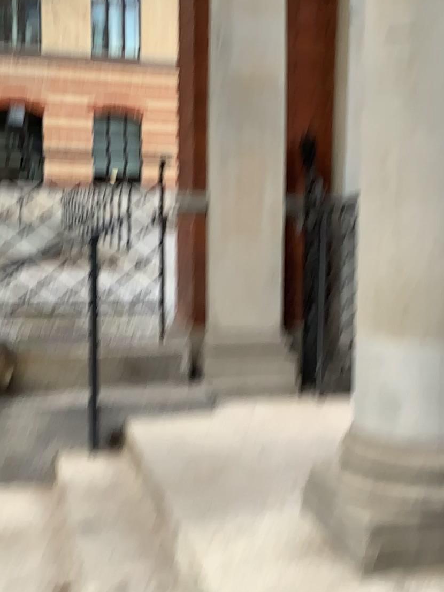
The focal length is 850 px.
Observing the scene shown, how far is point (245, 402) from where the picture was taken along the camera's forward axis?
4.36 m

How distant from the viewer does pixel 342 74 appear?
476cm

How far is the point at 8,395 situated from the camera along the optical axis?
14.4 feet

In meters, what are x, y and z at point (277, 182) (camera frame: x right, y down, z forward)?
(0.31, -0.63, 4.71)

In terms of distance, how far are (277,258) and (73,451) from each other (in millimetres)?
1535

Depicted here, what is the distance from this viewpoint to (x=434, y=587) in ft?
7.66

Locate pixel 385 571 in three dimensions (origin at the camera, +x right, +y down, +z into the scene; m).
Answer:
(0.47, 0.79, 2.44)

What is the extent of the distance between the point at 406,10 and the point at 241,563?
1.69 metres

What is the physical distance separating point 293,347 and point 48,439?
149 centimetres

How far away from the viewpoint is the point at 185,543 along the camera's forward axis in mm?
2718

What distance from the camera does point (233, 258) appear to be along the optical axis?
4.63 meters

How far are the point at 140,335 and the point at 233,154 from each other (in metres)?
1.10

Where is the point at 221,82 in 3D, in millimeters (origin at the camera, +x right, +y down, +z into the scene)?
(-2, -1142, 4535)

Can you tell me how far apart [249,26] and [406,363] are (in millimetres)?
2608

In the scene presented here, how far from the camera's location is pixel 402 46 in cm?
244

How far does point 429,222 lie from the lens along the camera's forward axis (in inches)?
98.2

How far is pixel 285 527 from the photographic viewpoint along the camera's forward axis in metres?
2.77
